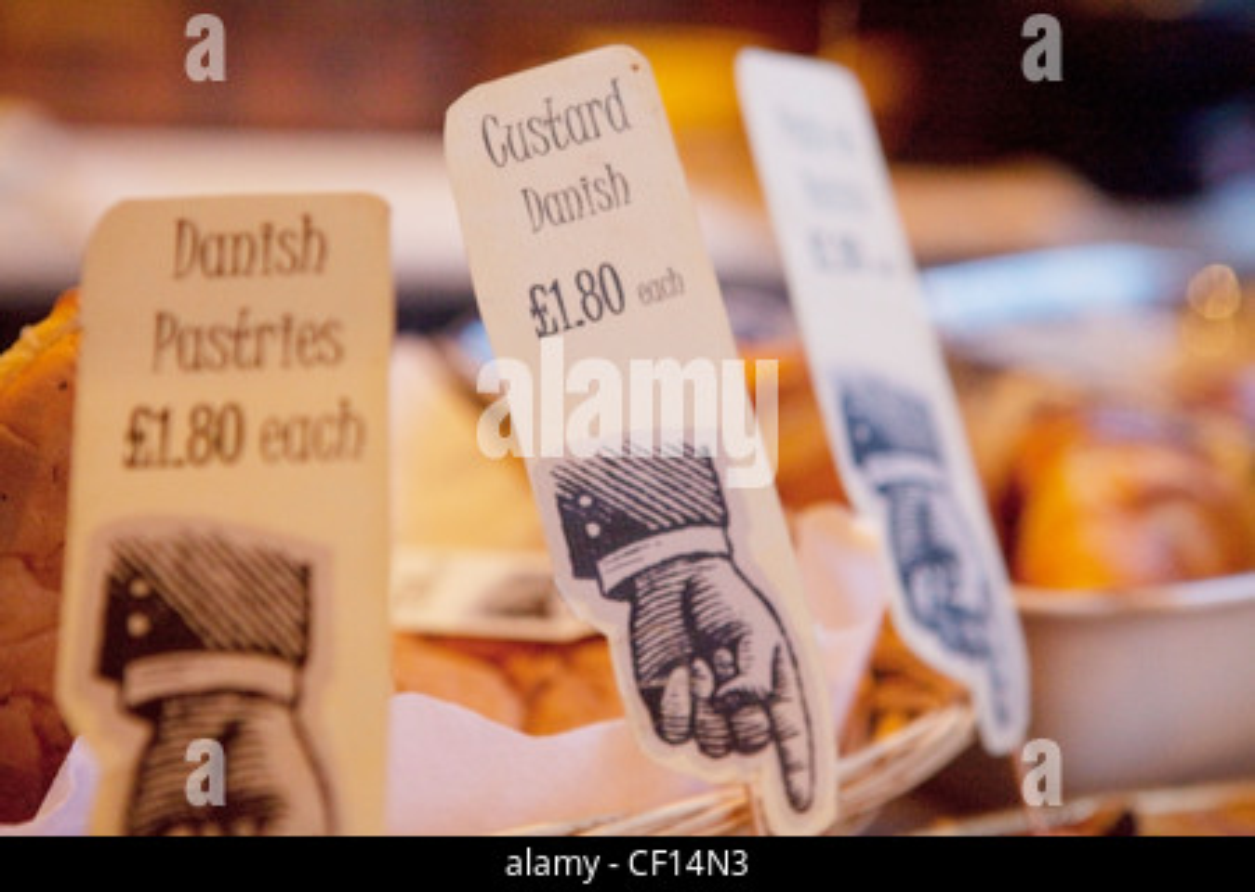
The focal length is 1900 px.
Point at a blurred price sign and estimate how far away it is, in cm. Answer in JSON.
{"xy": [882, 374], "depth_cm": 39.0}
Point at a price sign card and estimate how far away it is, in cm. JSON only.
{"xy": [642, 422], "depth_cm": 33.7}
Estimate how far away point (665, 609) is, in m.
0.33
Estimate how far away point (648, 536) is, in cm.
33.4
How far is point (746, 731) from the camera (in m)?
0.34
